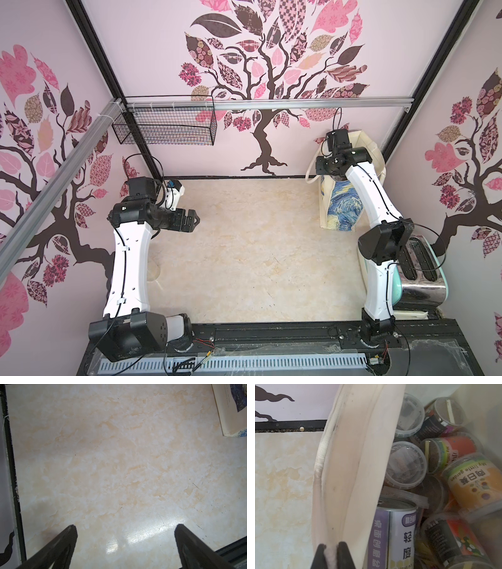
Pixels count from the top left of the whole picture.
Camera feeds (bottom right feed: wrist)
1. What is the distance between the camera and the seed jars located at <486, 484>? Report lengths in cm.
Its depth is about 23.1 cm.
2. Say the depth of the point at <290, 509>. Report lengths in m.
About 0.312 m.
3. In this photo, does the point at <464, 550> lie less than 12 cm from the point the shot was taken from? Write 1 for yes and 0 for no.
0
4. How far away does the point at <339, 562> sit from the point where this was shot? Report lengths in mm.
Close to 77 mm.
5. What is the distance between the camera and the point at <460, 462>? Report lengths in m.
Its depth is about 0.249 m.
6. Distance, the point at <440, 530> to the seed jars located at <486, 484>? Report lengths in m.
Looks like 0.080 m.
